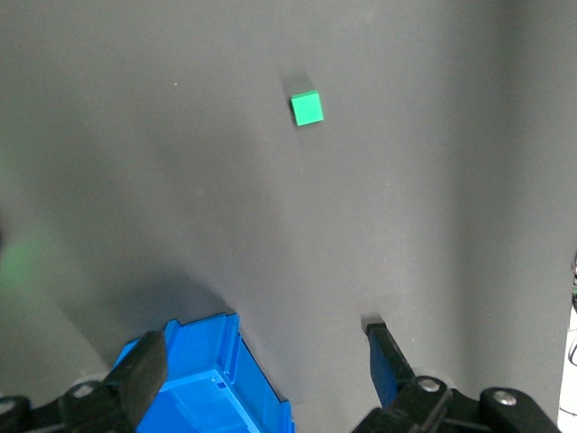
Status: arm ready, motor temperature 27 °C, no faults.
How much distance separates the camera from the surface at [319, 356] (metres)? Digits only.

0.711

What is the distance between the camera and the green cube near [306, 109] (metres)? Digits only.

0.479

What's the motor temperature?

27 °C

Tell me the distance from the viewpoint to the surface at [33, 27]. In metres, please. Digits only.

0.442

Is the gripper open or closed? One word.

Open

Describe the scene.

A small green cube sits on a plain grey surface. Two dark gripper fingers reach in from the bottom edge, with a bright blue plastic container partly visible near the left one. A strip of something white with dark lines shows at the right edge.

